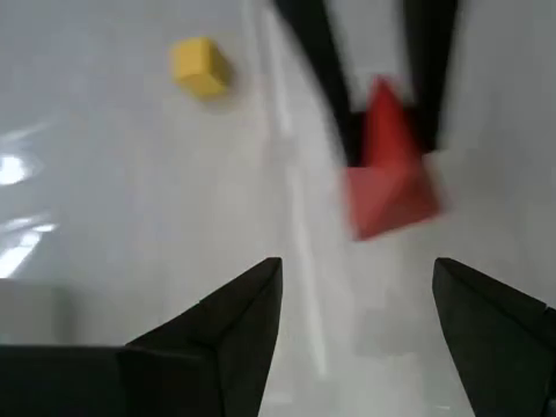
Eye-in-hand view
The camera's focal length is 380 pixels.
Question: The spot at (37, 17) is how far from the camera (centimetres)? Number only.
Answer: 41.7

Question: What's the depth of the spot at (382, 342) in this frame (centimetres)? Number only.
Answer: 21.3

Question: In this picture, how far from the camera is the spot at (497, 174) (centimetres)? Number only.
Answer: 21.0

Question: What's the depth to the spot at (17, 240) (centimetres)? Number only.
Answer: 35.1

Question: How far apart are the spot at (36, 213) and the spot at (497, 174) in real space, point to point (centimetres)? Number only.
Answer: 37.0

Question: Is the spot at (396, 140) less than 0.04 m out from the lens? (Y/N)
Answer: N

